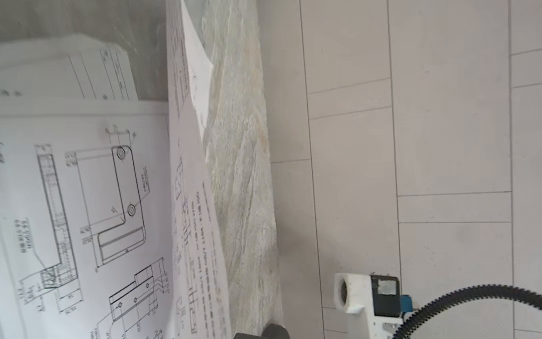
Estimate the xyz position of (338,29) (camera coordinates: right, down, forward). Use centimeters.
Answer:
(9.5, -19.4, 52.9)

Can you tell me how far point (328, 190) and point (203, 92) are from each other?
0.956 feet

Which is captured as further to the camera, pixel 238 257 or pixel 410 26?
pixel 410 26

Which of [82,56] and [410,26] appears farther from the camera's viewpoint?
[410,26]

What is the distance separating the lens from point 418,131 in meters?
0.51

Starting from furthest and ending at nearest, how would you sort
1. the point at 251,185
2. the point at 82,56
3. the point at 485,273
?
the point at 485,273 → the point at 251,185 → the point at 82,56

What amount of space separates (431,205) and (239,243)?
29.1 centimetres

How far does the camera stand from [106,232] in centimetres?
21.0

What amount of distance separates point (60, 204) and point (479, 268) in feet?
1.72

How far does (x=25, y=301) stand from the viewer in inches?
6.18

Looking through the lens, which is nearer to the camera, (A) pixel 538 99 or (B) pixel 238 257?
(B) pixel 238 257

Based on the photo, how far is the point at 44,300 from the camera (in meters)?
0.17

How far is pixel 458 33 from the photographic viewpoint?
1.579 ft

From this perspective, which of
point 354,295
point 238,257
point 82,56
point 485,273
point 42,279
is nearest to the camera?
point 42,279

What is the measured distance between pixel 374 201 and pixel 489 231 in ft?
0.48

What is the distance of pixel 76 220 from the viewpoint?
0.623 feet

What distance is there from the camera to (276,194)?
0.58 metres

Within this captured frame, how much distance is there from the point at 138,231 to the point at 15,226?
9.1cm

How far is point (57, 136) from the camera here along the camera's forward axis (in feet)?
0.60

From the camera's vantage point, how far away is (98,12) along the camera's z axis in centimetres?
22.0

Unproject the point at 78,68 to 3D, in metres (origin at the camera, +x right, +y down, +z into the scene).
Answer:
(-0.123, -0.060, 0.201)

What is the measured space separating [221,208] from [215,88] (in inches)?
4.76

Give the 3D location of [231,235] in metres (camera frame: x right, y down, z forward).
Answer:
(-0.047, 0.071, 0.371)
